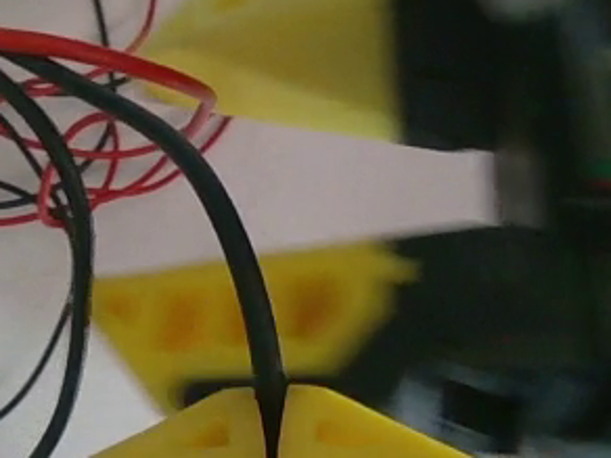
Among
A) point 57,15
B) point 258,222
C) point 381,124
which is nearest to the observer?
point 381,124

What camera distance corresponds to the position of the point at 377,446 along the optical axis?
80 mm

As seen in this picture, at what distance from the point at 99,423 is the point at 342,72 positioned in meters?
0.235

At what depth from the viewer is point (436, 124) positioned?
6.94 inches

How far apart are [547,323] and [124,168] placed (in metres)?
0.273

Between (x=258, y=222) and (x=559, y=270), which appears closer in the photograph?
(x=559, y=270)

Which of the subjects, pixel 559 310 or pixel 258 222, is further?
pixel 258 222

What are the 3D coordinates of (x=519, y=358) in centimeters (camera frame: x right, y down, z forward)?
(2.7, 1.6, 10.9)

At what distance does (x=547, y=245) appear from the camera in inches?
4.55

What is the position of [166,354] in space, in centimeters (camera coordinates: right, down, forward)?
(-2.2, 1.9, 13.1)

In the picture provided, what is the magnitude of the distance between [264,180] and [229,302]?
0.254 m

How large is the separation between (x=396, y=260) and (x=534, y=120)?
1.21 inches

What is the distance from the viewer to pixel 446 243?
0.116 metres

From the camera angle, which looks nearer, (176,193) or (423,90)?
(423,90)

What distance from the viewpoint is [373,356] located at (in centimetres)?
11.4

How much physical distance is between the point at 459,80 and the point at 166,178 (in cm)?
21.6

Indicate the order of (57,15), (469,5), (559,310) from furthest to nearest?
(57,15), (469,5), (559,310)

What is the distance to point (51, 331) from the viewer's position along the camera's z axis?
344 millimetres

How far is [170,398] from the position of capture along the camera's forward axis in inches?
5.03

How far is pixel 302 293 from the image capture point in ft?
0.402

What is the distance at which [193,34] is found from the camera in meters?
0.166

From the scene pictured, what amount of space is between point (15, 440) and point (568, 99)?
0.285m

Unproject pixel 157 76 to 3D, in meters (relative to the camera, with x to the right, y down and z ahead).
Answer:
(-0.031, -0.032, 0.168)
